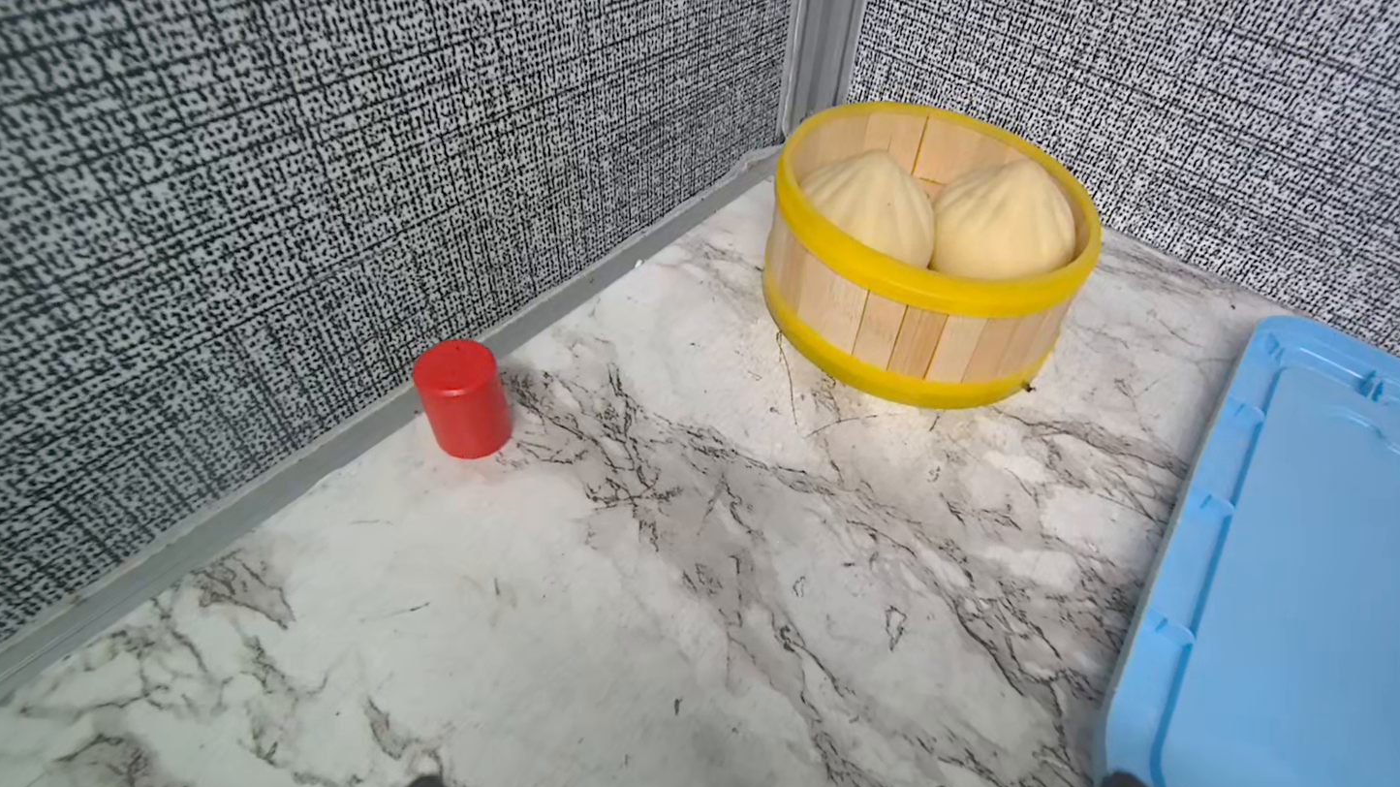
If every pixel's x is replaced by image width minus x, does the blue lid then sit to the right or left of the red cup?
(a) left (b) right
(a) left
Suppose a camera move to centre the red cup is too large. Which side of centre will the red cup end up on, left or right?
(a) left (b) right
(b) right
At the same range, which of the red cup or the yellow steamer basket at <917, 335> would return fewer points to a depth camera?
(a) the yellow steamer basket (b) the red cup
(b) the red cup
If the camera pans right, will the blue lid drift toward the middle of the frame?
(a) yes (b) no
(a) yes
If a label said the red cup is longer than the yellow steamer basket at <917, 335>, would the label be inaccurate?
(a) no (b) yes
(b) yes
